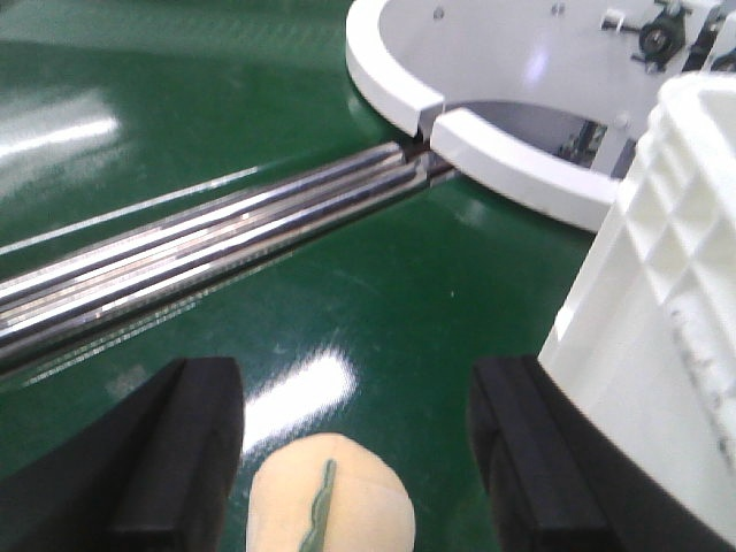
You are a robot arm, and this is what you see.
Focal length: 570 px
Between the spot at <657, 245> and the spot at <464, 154>, the one lying at greater depth is the spot at <464, 154>.
Between the spot at <284, 516> and the spot at <679, 55>, the one lying at greater depth is the spot at <679, 55>.
Between the spot at <516, 515> and the spot at <101, 316>, the one lying at greater depth is the spot at <101, 316>.
The camera depth at the spot at <350, 328> is 41cm.
The direct distance between the spot at <284, 516> and the spot at <464, 154> works out to 37cm.
The spot at <516, 515> lies at a distance from the spot at <350, 328> of about 33cm.
